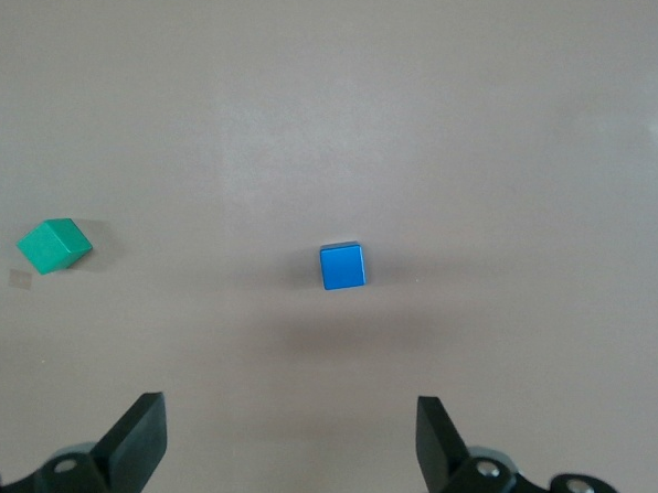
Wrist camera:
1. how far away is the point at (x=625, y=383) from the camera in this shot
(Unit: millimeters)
580
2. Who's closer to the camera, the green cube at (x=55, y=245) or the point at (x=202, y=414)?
green cube at (x=55, y=245)
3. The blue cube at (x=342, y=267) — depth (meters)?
0.51
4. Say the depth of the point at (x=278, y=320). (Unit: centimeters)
57
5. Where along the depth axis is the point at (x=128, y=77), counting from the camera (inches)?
21
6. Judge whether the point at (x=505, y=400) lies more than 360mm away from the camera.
yes
